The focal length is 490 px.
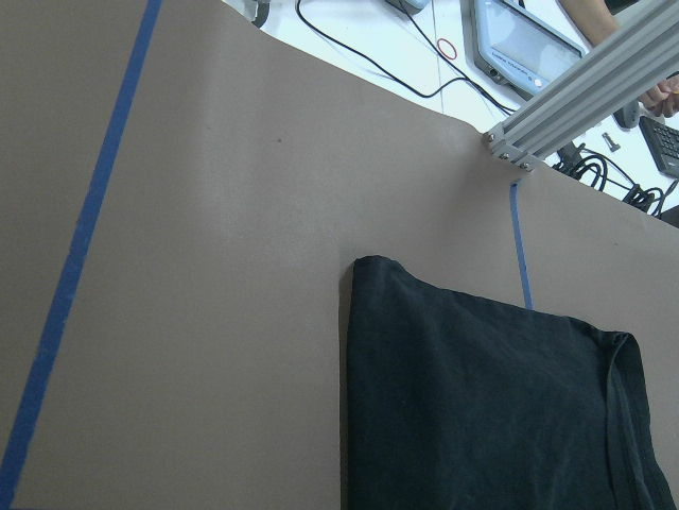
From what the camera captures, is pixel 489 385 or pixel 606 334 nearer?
pixel 489 385

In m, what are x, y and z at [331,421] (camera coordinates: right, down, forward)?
(-0.006, 0.113, 0.341)

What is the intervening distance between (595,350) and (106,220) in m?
0.474

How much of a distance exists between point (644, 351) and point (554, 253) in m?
0.161

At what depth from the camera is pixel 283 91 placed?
17.25 inches

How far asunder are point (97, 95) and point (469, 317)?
344mm

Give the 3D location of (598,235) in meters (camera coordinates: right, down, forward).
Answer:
(0.321, -0.028, 0.611)

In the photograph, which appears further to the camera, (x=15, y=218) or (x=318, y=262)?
(x=318, y=262)

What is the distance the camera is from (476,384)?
16.12 inches

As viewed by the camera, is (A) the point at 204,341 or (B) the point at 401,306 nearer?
(A) the point at 204,341

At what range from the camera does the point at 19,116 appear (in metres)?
0.314

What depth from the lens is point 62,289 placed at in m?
0.287

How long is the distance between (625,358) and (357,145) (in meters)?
0.360

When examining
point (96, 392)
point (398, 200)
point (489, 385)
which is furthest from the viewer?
point (398, 200)

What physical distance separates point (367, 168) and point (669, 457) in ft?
1.444

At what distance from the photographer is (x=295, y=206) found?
0.396m

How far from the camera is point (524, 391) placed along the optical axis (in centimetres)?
43.3

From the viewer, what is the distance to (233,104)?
1.325ft

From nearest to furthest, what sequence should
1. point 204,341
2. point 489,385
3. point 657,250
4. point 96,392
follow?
point 96,392 → point 204,341 → point 489,385 → point 657,250

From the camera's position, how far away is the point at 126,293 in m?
0.304

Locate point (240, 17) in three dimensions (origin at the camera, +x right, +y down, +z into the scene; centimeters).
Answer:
(-9.0, -21.7, 44.6)

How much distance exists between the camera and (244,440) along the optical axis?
306 mm

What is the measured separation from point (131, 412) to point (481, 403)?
0.266 metres
